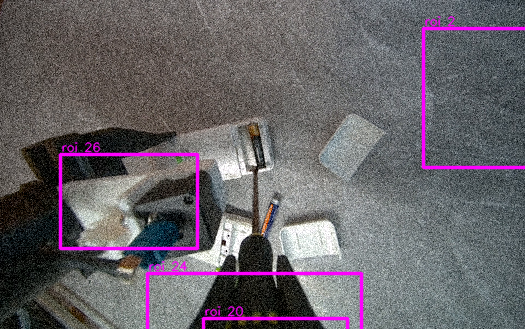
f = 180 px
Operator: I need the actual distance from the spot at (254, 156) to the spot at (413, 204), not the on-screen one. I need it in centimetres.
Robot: 15.5
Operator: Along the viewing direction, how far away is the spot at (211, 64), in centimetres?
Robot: 23.1
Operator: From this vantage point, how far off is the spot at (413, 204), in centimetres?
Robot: 16.9
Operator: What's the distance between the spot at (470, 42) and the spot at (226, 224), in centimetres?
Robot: 27.9
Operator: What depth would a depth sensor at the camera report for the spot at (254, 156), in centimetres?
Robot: 19.6
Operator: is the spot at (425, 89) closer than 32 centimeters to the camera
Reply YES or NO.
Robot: YES
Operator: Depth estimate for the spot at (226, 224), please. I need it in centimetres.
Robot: 20.1
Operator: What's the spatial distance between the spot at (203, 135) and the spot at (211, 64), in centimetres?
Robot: 9.4
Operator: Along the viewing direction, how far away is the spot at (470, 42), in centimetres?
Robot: 16.3
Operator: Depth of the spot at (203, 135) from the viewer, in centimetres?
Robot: 19.4
